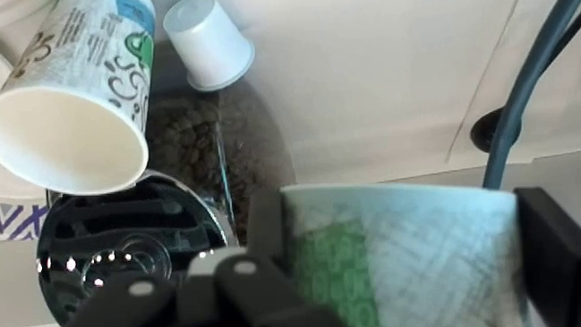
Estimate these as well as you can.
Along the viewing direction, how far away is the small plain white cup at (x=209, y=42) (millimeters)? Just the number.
407
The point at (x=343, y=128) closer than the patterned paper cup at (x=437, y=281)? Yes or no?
No.
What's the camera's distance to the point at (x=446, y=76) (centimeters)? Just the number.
50.7
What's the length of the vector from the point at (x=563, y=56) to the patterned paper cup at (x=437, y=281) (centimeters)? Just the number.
40.4
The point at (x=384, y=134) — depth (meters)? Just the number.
0.576
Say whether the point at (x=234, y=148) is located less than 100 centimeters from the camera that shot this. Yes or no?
Yes.
